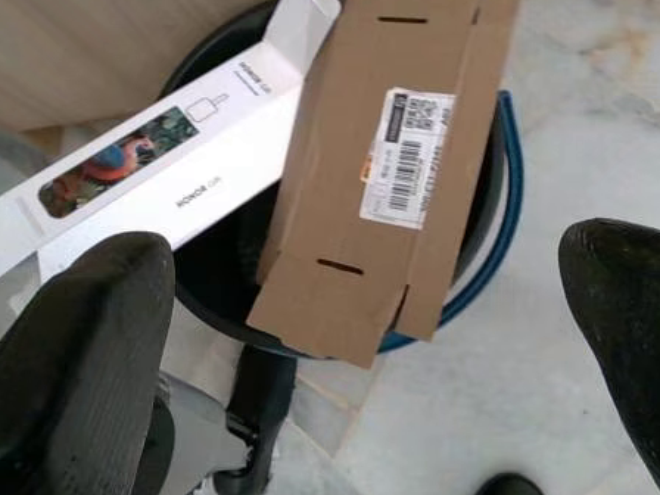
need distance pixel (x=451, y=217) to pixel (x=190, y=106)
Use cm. Approx. 24.3 cm.
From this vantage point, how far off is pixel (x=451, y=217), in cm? Approx. 38.5 cm.
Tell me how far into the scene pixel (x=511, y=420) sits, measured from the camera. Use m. Approx. 0.632 m.
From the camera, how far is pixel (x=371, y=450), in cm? Approx. 66.1 cm.
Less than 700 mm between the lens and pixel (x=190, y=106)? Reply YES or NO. YES.
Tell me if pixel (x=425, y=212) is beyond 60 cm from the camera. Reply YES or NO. NO.
